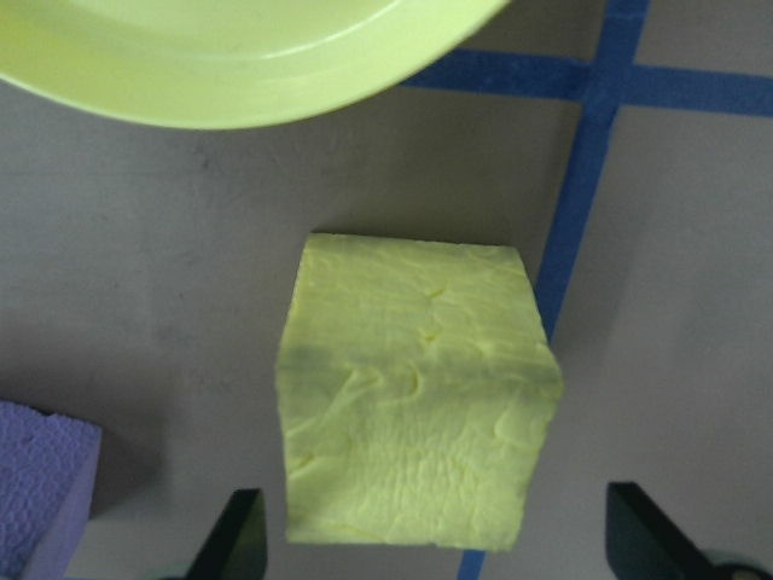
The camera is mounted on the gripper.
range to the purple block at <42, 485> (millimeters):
180
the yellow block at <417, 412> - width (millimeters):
61
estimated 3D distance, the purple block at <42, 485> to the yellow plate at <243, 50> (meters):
0.15
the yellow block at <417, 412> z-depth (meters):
0.12
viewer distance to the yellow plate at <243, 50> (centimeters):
13
